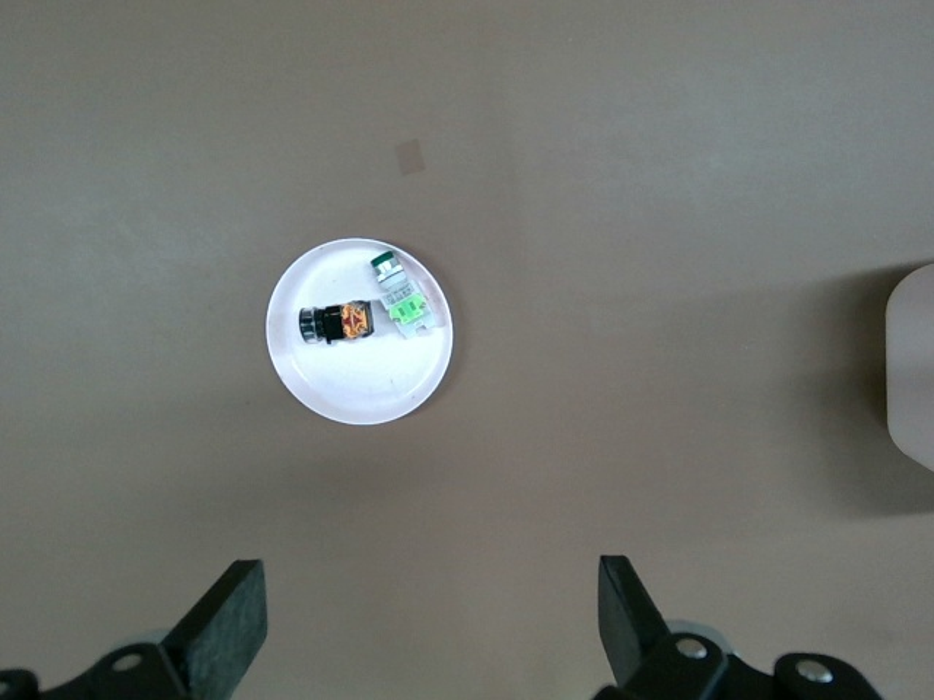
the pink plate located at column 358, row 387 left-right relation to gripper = left
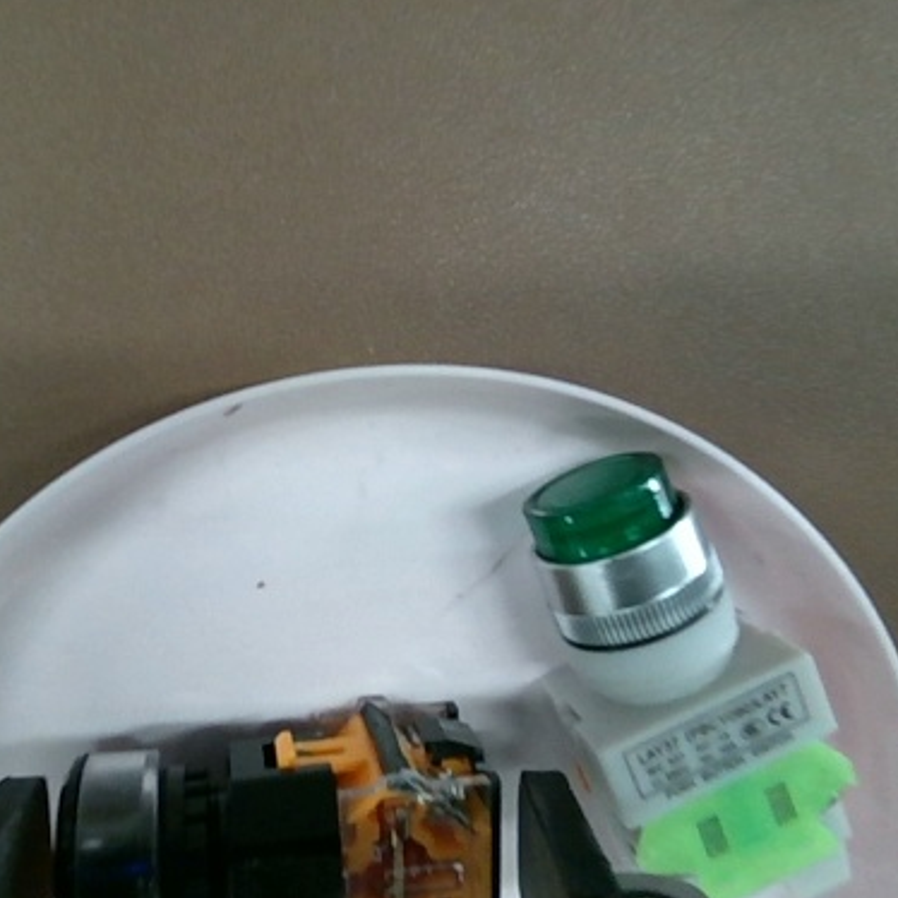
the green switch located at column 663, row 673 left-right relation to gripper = right
